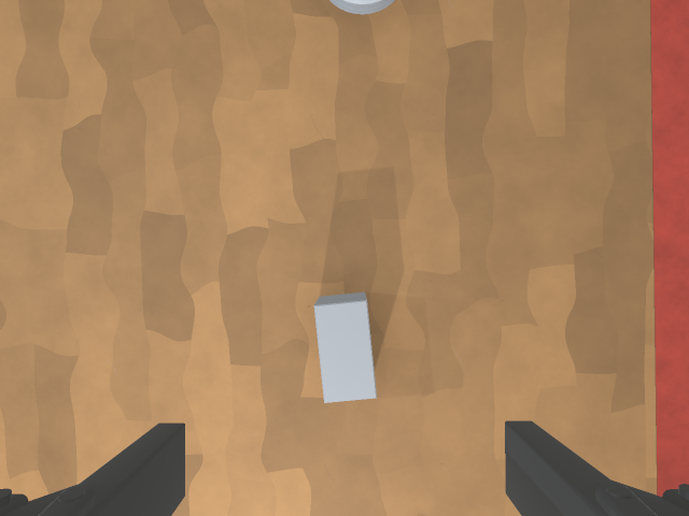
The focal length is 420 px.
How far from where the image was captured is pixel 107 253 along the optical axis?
1.375 ft

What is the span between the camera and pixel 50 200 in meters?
0.42

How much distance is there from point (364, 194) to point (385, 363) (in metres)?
0.17

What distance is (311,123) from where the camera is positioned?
1.351 ft

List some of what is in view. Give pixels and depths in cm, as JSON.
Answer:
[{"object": "block", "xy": [345, 347], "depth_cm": 35.4}]

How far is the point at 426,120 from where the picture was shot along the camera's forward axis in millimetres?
410

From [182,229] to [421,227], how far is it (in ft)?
0.78

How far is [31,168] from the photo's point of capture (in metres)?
0.42

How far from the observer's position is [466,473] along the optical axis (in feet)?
1.38

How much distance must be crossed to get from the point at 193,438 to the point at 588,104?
0.51 meters

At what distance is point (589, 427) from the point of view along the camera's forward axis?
41.6cm

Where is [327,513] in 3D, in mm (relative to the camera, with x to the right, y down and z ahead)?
(-17, 258, 423)

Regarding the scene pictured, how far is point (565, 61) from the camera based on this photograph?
40.6 centimetres

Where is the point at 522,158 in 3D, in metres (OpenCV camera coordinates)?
(0.174, -0.097, 0.409)

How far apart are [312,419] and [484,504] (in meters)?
0.19
